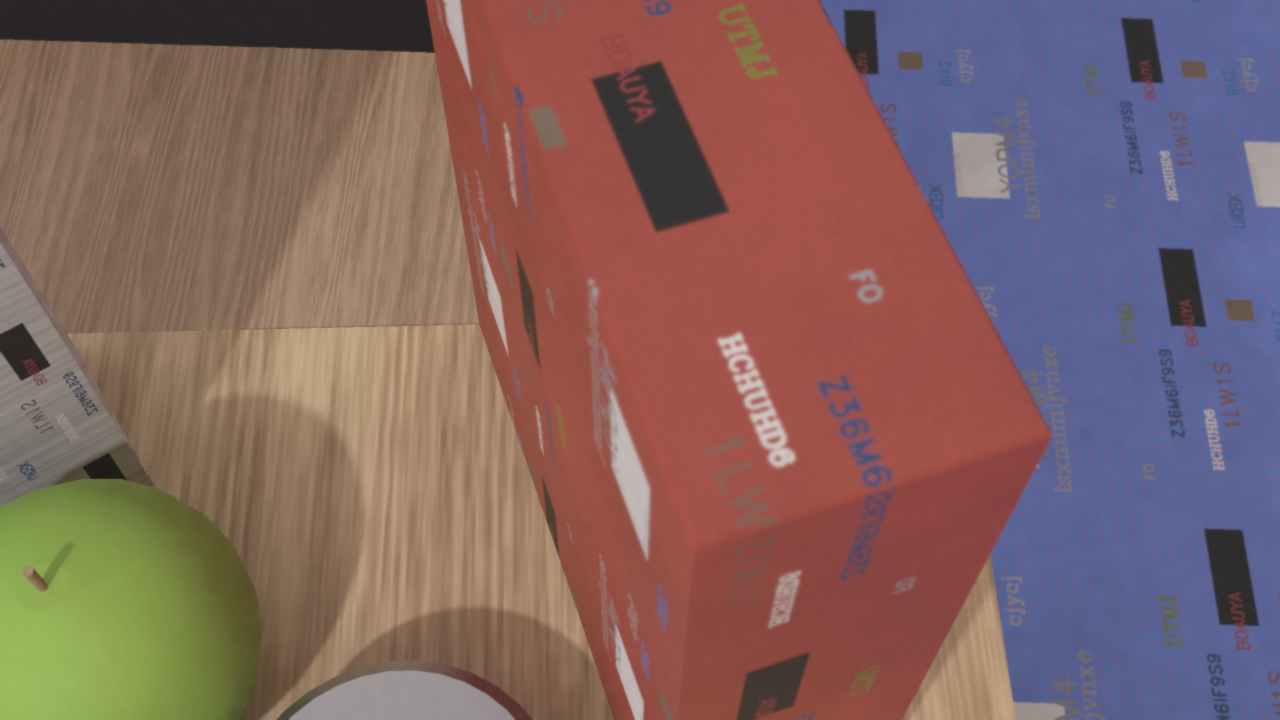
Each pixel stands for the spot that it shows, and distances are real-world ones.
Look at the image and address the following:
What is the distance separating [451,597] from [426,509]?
0.029m

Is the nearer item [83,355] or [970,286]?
[970,286]

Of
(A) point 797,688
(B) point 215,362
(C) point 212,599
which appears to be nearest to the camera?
(A) point 797,688

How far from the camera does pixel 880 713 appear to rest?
1.117 ft

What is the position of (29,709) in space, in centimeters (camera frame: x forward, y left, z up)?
(35.2, 14.1, -8.1)

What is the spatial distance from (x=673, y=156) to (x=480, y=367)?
0.236m

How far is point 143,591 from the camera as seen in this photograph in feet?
1.193

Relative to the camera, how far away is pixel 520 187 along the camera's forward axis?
289 millimetres

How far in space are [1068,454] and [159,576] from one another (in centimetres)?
95.3

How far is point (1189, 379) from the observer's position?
1.240m

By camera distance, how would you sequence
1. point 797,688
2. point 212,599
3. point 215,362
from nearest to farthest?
1. point 797,688
2. point 212,599
3. point 215,362

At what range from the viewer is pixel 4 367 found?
1.230 ft

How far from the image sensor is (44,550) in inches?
14.35

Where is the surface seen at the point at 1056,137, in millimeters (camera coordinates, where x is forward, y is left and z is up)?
(1362, -372, 199)

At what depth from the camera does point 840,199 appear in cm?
24.8

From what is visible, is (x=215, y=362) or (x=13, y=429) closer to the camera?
(x=13, y=429)

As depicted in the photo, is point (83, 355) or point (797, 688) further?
point (83, 355)

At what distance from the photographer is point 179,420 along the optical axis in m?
0.468

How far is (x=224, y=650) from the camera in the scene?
0.376 meters

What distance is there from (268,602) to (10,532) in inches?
3.47

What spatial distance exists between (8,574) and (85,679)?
0.032 m

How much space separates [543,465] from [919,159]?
3.282ft

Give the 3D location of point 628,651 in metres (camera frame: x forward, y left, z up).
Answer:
(0.338, 0.003, -0.065)
